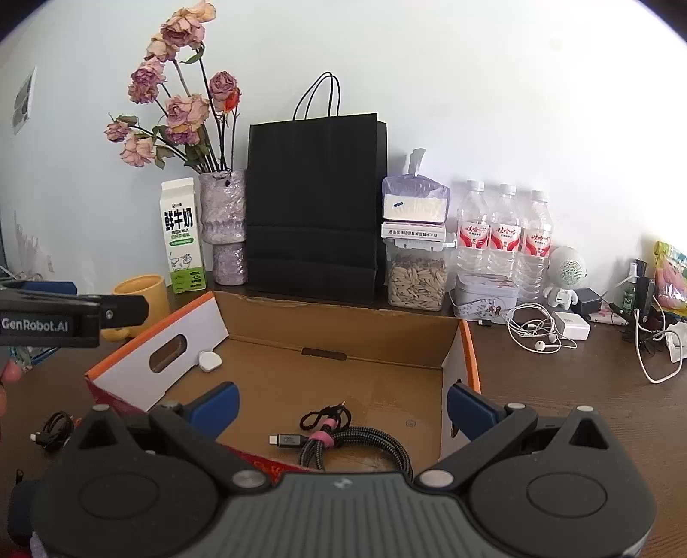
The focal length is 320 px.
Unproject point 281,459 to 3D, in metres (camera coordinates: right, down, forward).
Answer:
(-0.053, 0.128, 0.248)

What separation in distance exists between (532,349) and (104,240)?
1.25 m

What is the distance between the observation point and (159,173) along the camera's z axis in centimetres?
70.9

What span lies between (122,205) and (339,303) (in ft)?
2.61

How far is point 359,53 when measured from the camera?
0.48 metres

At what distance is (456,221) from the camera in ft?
1.81

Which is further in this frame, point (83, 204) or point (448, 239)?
point (83, 204)

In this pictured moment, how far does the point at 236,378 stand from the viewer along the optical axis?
35.1cm

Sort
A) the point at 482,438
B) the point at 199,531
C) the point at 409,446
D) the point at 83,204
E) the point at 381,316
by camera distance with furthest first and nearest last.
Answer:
the point at 83,204
the point at 381,316
the point at 409,446
the point at 482,438
the point at 199,531

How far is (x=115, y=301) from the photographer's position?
0.15 meters

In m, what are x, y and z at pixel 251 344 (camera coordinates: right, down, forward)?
(-0.126, 0.047, 0.419)

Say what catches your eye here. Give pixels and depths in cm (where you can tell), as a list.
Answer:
- small black cable (54,429)
- charger (571,324): 42.4 cm
- coiled braided cable (353,438)

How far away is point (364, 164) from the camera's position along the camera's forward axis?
0.47 metres

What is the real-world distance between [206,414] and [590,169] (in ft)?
2.30

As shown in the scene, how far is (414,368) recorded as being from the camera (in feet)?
1.21

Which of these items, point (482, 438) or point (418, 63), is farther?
point (418, 63)

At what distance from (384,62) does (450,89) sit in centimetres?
13.9

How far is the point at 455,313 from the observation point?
20.10 inches
